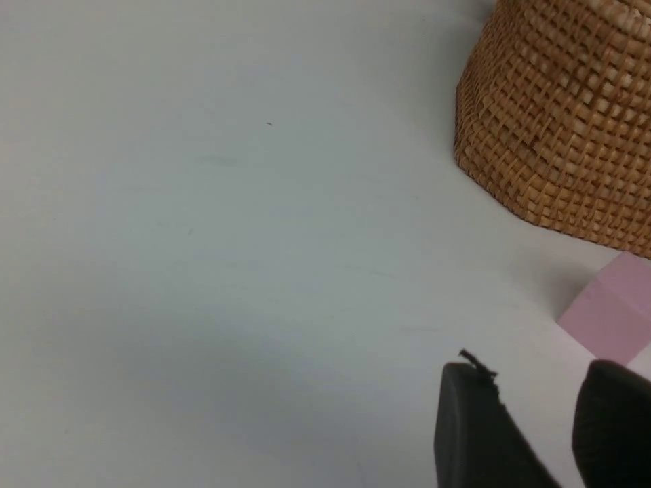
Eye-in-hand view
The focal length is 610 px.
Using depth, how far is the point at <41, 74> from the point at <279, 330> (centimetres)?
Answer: 21.1
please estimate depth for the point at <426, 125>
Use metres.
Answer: 0.414
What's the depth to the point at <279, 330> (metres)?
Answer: 0.259
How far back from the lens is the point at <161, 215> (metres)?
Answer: 0.289
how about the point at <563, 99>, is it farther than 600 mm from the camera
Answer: no
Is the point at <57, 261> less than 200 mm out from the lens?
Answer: no
